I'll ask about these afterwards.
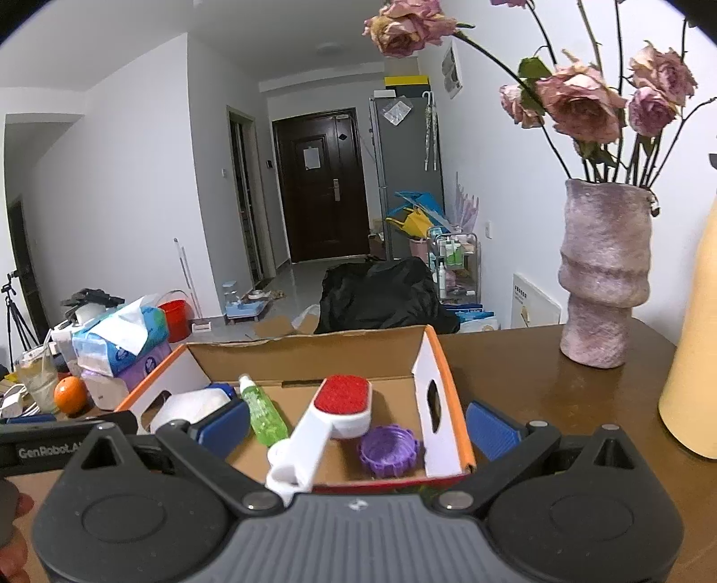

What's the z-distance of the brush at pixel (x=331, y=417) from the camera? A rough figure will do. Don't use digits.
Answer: twenty-six centimetres
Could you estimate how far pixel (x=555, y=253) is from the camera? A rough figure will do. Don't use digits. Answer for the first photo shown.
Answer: ninety-three centimetres
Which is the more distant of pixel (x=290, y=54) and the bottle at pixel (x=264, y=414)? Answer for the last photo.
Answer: pixel (x=290, y=54)
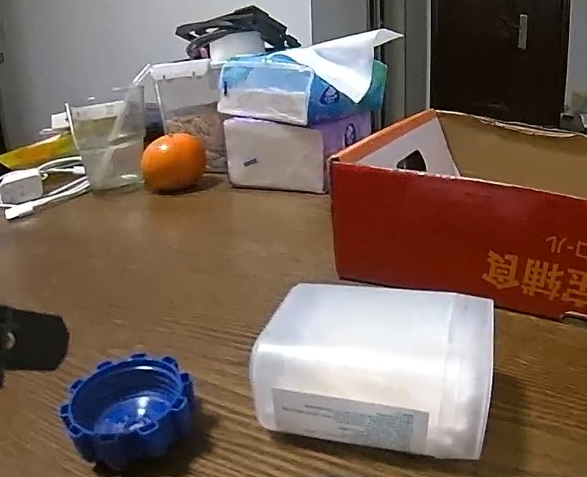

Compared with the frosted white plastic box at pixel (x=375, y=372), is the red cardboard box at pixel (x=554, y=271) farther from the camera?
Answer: yep
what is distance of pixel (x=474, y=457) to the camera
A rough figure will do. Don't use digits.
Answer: sixteen centimetres
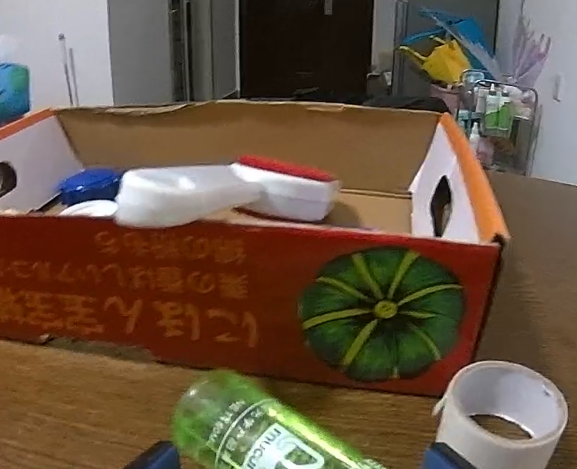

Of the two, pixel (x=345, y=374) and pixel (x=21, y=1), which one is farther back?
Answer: pixel (x=21, y=1)
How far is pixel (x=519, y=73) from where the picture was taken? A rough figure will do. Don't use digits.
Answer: one hundred ninety-nine centimetres
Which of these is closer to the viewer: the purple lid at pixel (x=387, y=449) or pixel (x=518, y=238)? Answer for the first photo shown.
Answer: the purple lid at pixel (x=387, y=449)
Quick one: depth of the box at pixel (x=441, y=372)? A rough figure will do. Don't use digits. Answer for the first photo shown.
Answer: twenty-nine centimetres
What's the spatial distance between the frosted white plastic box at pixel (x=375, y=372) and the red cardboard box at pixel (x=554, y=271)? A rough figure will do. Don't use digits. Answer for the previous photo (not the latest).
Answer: thirteen centimetres
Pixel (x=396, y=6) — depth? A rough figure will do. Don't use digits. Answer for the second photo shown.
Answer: three hundred seventy-seven centimetres
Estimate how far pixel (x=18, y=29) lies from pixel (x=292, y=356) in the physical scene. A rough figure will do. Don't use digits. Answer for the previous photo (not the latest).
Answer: four hundred twenty-six centimetres
